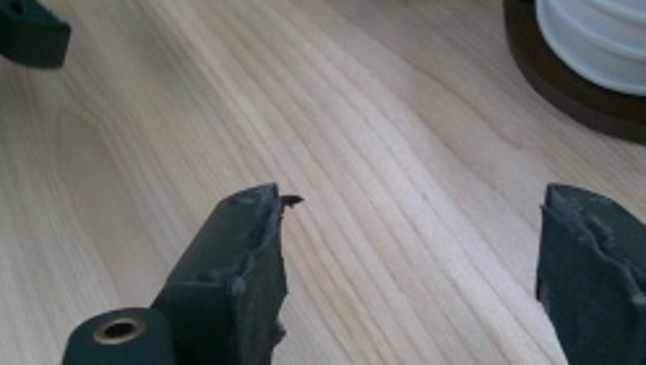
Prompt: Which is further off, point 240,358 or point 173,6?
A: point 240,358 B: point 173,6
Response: B

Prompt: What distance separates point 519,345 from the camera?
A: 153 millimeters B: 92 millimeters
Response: A

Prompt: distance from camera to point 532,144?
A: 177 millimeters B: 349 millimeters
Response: A

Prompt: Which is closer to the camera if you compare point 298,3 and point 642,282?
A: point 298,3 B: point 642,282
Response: B

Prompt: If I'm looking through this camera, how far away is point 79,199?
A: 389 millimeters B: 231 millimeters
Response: B

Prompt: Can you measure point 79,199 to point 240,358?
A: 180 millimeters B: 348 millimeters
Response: A

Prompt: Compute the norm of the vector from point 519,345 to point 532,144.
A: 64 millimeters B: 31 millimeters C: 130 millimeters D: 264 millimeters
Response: A

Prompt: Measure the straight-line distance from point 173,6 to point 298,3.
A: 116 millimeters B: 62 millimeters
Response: B

